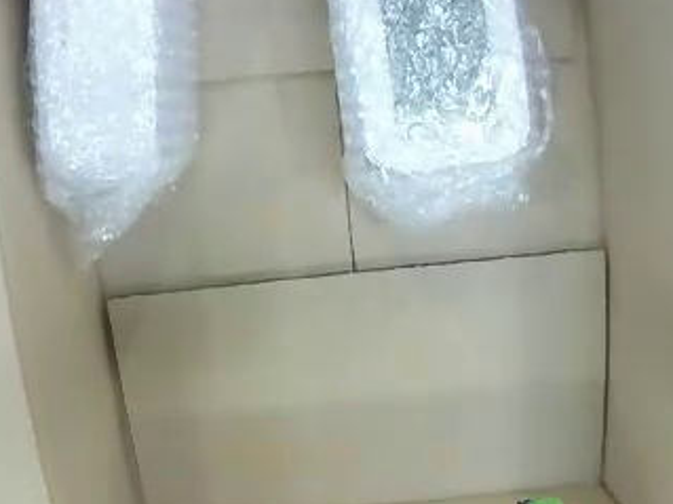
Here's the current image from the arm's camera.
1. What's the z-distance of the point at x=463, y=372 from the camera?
That's 37.9 cm.
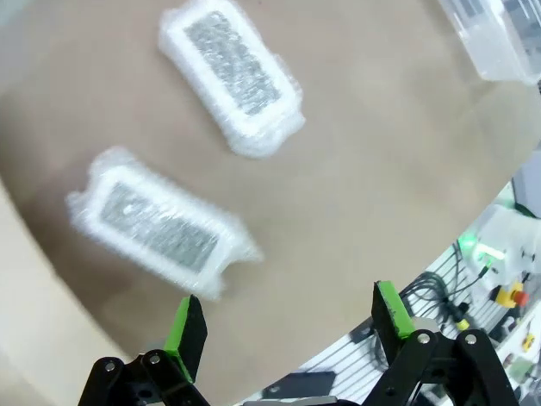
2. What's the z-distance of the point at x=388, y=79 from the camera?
That's 41.1 cm.
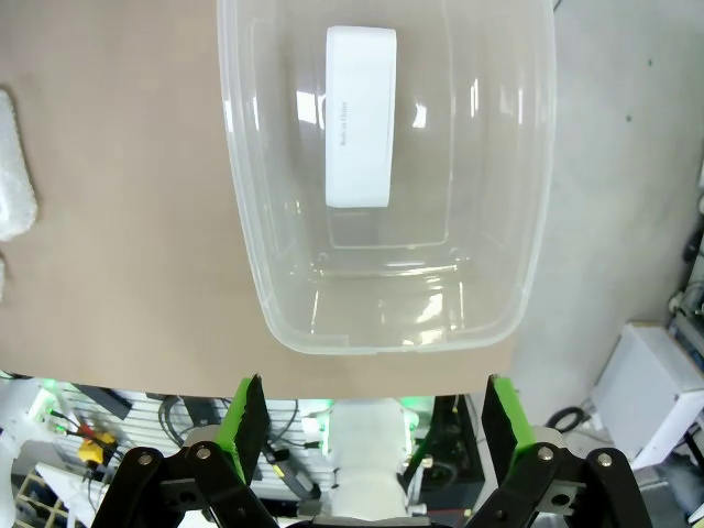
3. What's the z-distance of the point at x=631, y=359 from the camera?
That's 146.2 cm.
